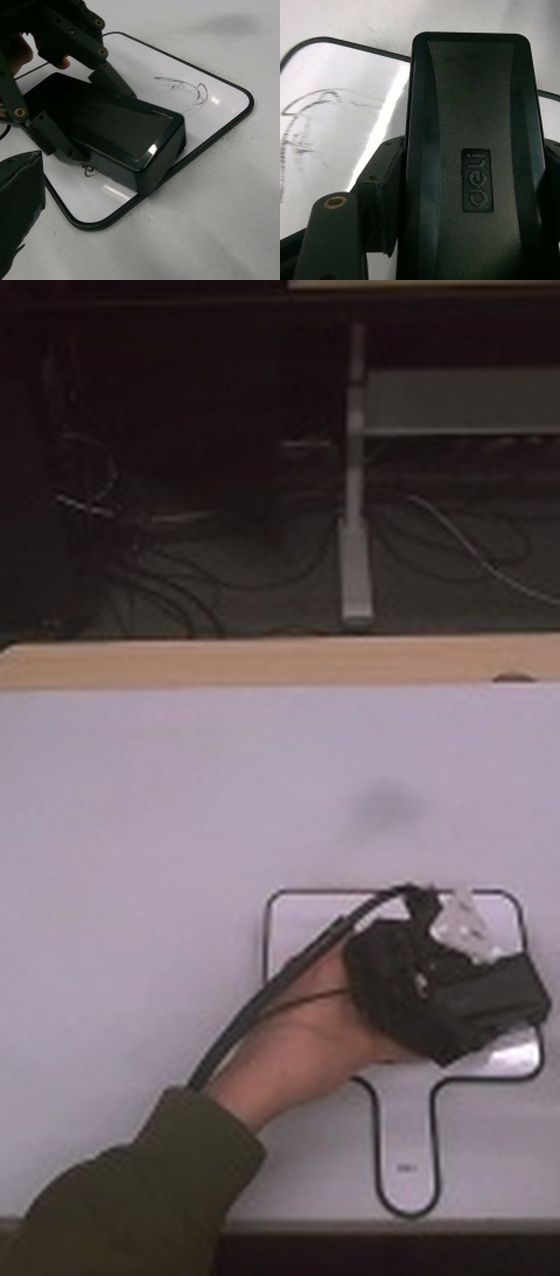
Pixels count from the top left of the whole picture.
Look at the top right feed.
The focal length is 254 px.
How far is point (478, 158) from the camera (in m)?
0.08
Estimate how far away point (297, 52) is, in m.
0.14
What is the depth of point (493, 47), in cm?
9.4
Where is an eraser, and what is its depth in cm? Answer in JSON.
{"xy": [471, 158], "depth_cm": 7.8}
